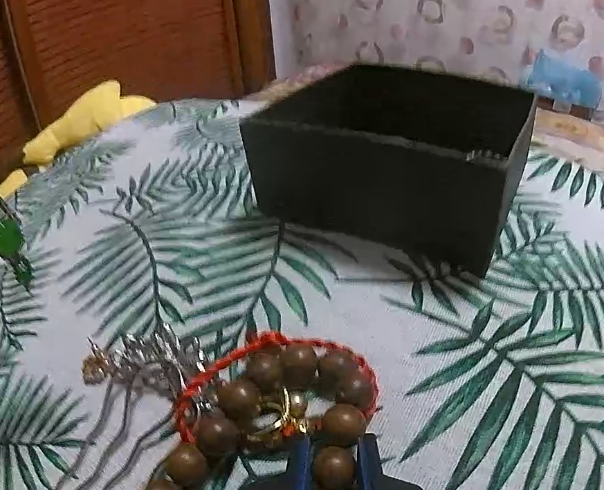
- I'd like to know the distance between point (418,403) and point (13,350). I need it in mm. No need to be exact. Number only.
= 199
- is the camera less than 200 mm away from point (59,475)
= yes
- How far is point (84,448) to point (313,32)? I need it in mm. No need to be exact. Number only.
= 2367
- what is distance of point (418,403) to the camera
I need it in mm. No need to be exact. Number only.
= 135
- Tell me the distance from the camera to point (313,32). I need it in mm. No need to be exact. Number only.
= 2138
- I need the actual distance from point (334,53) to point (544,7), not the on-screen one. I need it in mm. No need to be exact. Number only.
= 1101
